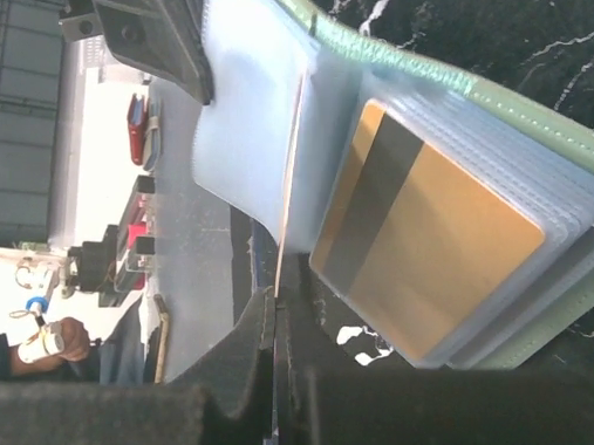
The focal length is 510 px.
i need the depth for the spot at pixel x=115, y=22
Answer:
21.0 cm
I'm wondering how far the spot at pixel x=4, y=199 is from the spot at pixel x=206, y=196.
Answer:
197.2 cm
The spot at pixel x=417, y=298 and the spot at pixel x=115, y=22: distance?
Answer:
16.6 cm
how far away is the spot at pixel x=417, y=298 from the camera in this shot
Answer:
13.6 cm
How far is the spot at pixel x=206, y=196 from where the picture was taken?
Answer:
55.1 cm
